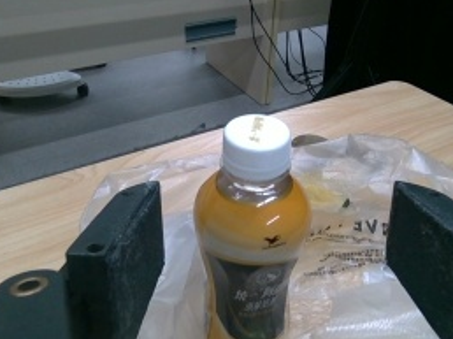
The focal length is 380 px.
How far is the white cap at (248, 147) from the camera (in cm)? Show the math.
Actual span ~ 2.8 cm
Opposite edges: (223, 147), (290, 147)
Span in pixels = 290 - 223 = 67 px
Depth = focal length * actual span / span in pixels = 380 * 2.8 / 67 = 15.9 cm
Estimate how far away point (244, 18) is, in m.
1.473
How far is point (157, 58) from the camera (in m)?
2.128
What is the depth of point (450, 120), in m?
0.513
